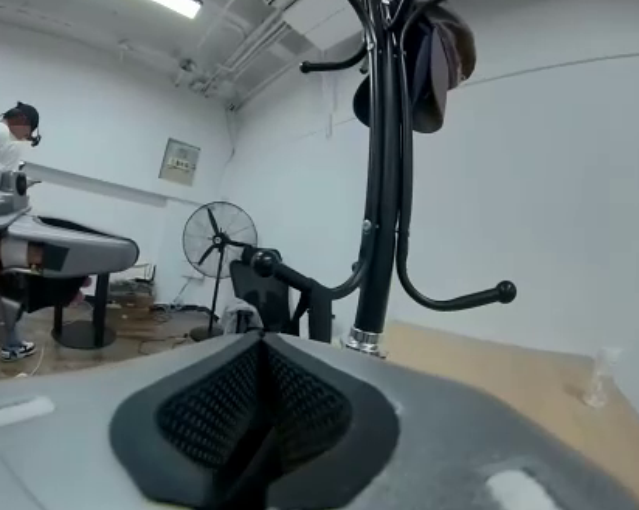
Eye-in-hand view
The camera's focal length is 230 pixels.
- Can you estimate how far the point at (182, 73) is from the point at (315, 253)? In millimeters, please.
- 2497 millimeters
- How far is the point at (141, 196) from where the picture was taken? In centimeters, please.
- About 203.0 centimeters from the camera.
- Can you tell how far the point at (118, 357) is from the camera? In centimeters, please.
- Roughly 122.2 centimeters from the viewpoint.
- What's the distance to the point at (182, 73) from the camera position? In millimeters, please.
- 1833 millimeters, roughly.
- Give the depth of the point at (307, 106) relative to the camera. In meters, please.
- Roughly 1.906 meters.
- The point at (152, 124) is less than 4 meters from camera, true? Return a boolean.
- true
